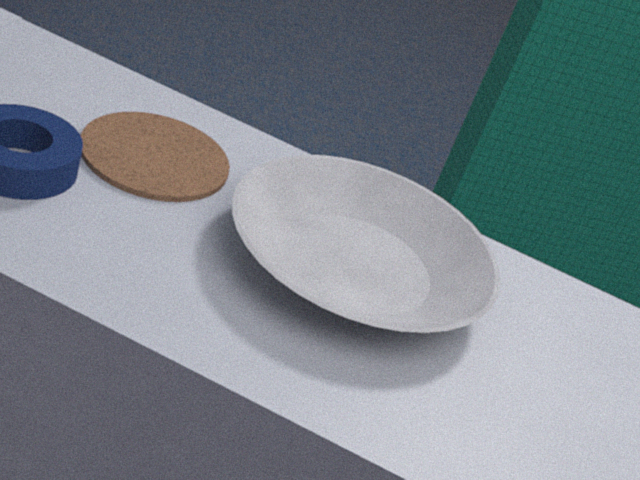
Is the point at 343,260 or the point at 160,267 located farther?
the point at 343,260

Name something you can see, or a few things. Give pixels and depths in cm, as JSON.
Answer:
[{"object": "plate", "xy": [366, 243], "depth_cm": 54.4}]

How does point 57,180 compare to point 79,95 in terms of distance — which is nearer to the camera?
point 57,180

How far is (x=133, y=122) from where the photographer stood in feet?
1.878

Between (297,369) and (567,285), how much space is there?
0.214 metres

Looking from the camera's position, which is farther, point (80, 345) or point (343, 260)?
point (343, 260)

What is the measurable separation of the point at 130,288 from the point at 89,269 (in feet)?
0.073

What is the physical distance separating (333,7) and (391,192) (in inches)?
131.44

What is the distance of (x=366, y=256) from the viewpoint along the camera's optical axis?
53.3 centimetres

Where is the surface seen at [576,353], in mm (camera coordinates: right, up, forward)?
(143, -63, 527)

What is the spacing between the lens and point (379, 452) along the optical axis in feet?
1.381

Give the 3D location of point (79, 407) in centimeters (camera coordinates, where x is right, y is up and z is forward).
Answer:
(-11.8, -8.2, 46.4)

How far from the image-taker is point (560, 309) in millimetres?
558

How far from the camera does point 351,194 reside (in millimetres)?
567

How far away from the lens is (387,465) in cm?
41.6

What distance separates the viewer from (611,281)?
6.490ft

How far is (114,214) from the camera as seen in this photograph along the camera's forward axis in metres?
0.501

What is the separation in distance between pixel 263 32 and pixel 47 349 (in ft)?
9.970
